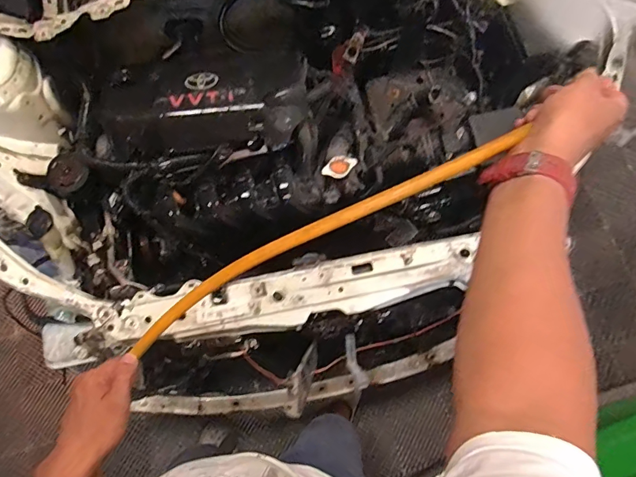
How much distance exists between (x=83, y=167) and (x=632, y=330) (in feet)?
5.68

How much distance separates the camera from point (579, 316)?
32.9 cm

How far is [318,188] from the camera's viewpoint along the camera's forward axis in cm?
91.7

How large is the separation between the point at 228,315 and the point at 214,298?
43 mm

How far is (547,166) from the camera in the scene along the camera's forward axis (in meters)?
0.39

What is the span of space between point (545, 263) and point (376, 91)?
813 millimetres

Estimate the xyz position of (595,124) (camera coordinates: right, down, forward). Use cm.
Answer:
(24.6, -10.0, 40.1)

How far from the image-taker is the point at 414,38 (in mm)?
995

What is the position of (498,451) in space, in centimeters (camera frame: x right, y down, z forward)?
(11.4, 13.7, 26.8)

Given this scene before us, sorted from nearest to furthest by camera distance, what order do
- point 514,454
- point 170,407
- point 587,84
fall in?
point 514,454 < point 587,84 < point 170,407

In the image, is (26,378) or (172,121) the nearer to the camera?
(172,121)

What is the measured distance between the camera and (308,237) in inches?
17.25

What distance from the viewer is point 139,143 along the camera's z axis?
822 millimetres

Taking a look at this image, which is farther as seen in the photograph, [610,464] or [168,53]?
[168,53]

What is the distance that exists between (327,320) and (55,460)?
53.1 centimetres

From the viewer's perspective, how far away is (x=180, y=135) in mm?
852

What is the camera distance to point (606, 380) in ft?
3.78

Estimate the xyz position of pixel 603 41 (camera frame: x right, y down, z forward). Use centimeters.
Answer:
(53.4, -36.9, 85.6)

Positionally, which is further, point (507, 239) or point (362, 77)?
point (362, 77)

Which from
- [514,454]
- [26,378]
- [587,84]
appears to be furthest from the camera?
[26,378]

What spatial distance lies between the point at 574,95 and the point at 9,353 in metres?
1.74

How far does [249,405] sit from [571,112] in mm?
824

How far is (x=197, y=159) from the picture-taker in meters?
0.85
